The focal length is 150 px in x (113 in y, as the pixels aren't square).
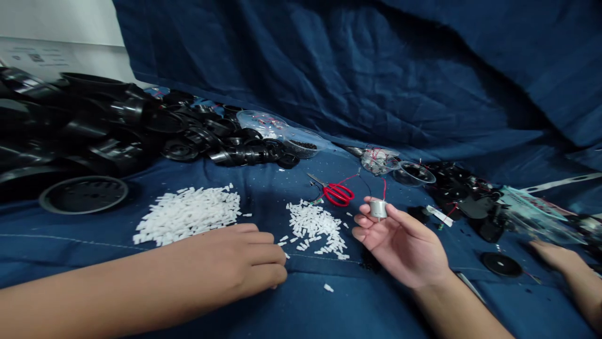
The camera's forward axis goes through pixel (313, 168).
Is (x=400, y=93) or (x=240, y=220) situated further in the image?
(x=400, y=93)

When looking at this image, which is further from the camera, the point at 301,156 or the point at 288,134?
the point at 288,134

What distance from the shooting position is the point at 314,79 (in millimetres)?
359

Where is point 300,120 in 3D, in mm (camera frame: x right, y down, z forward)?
(-40, -199, 464)

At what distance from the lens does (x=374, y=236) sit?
0.242 metres

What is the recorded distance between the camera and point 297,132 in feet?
1.809

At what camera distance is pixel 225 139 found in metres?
0.315

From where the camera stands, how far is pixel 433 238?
191 mm

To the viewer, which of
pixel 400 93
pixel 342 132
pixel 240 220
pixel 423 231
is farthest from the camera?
pixel 342 132

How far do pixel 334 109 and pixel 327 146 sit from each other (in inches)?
7.26

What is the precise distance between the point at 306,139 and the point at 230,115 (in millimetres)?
255

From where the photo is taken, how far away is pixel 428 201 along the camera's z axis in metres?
0.500

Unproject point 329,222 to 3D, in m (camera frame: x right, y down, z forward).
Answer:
(0.031, 0.140, 0.287)

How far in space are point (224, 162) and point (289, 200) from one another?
157mm

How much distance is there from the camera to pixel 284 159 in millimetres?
372

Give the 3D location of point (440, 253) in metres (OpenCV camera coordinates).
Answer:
(0.159, 0.141, 0.184)

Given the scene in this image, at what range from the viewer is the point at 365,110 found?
430 mm

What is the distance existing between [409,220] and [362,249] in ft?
0.427

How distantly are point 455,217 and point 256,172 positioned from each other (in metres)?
0.644

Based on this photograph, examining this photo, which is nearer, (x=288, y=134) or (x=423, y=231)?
(x=423, y=231)

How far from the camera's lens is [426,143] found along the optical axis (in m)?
0.579

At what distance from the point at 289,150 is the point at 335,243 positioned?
303 millimetres

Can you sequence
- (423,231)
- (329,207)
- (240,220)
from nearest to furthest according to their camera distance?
1. (423,231)
2. (240,220)
3. (329,207)
